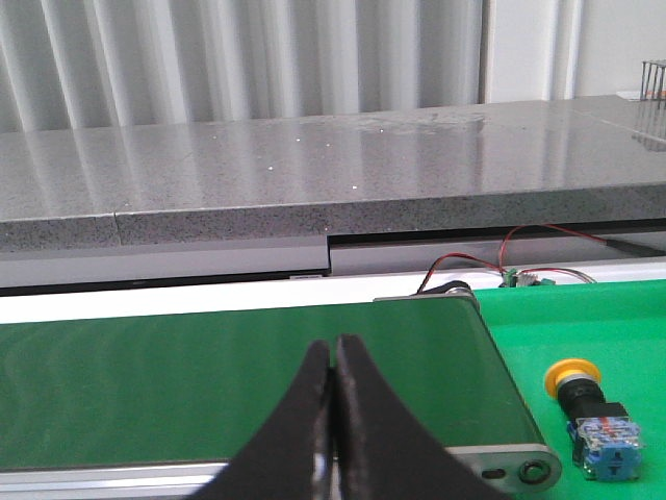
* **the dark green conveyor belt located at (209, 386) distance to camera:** 13 in
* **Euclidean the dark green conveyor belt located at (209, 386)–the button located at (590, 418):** 9 in
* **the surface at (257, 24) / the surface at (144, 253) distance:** 23 in
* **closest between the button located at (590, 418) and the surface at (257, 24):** The button located at (590, 418)
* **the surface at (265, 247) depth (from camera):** 23 in
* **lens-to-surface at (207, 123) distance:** 42 in
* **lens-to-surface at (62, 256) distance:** 23 in
